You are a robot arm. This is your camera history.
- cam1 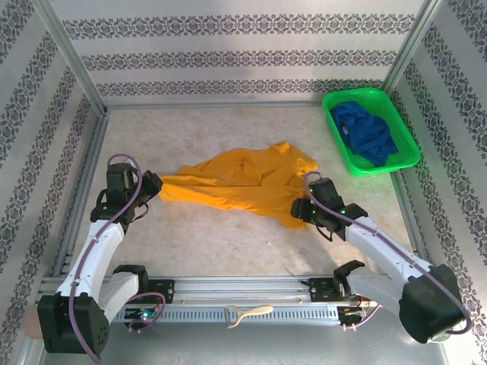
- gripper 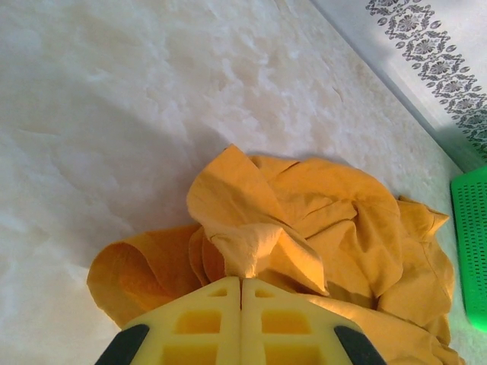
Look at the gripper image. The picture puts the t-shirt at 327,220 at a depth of 346 millimetres.
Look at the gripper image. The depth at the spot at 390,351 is 353 millimetres.
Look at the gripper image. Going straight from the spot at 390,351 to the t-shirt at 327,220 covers 175 millimetres.
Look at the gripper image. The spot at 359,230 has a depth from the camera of 375 millimetres.
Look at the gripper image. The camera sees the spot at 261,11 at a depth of 369 millimetres.
